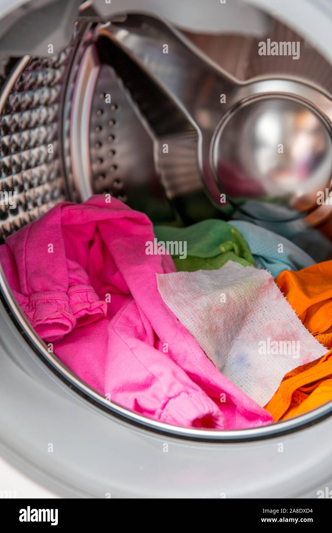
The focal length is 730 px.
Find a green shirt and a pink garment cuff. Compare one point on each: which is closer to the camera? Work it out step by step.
Green shirt: pixel (207, 244), depth ≈ 79.5 cm
Pink garment cuff: pixel (61, 311), depth ≈ 66.1 cm
Depths: 66.1 < 79.5
Closer to the camera: pink garment cuff
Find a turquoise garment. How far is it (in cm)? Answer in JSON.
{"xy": [272, 249], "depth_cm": 79.1}
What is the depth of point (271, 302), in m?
0.722
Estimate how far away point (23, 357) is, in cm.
61.8
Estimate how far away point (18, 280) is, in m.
0.680
